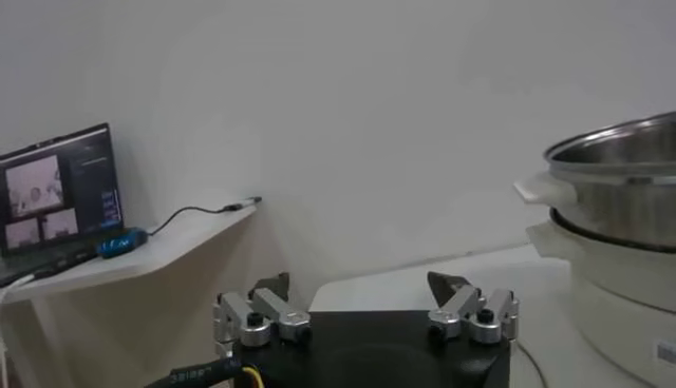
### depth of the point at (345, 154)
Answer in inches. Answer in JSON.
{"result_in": 27.9}

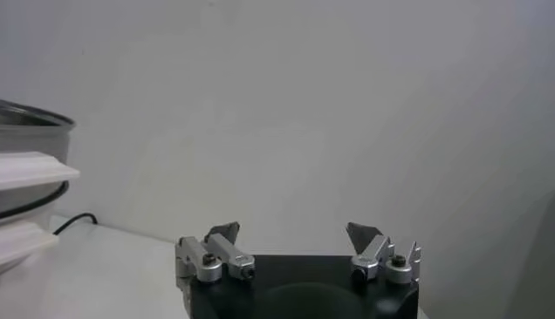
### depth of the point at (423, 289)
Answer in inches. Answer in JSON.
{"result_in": 21.3}

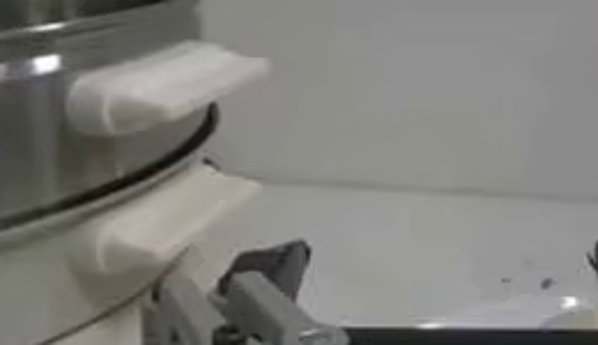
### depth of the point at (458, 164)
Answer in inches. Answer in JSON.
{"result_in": 25.9}

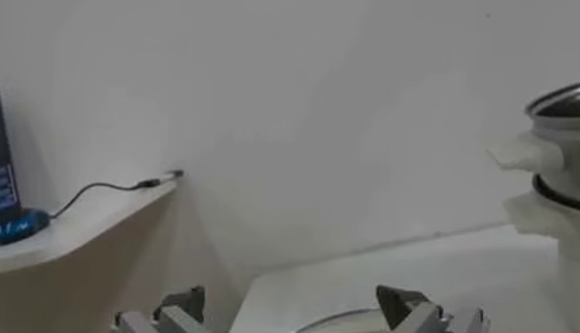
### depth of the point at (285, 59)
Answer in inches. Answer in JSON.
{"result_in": 27.9}

